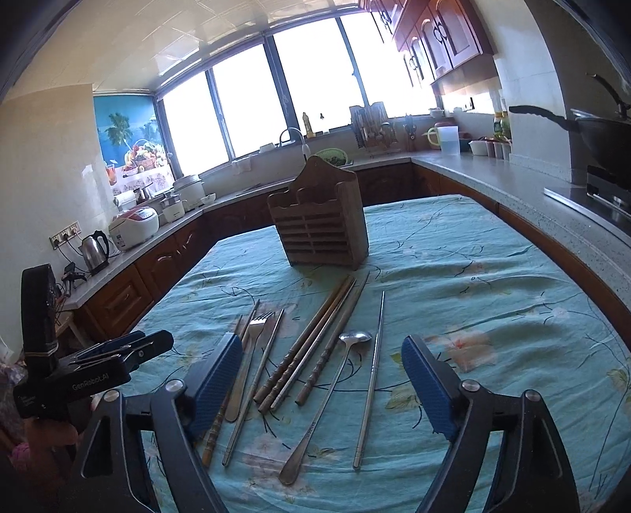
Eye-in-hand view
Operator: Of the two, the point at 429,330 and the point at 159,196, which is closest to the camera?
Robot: Of the point at 429,330 and the point at 159,196, nearest the camera position is the point at 429,330.
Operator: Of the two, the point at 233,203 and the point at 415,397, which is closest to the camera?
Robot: Of the point at 233,203 and the point at 415,397, nearest the camera position is the point at 415,397.
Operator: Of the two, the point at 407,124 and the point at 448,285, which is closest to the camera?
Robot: Of the point at 407,124 and the point at 448,285, nearest the camera position is the point at 448,285.
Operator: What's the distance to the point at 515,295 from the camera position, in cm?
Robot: The photo places the point at 515,295 at a depth of 22.8 cm.
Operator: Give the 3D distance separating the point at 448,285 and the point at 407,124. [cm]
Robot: The 3D distance between the point at 448,285 and the point at 407,124 comes to 167.2 cm.
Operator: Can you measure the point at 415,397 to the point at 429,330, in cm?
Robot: Measured in 3D, the distance from the point at 415,397 to the point at 429,330 is 8.2 cm.
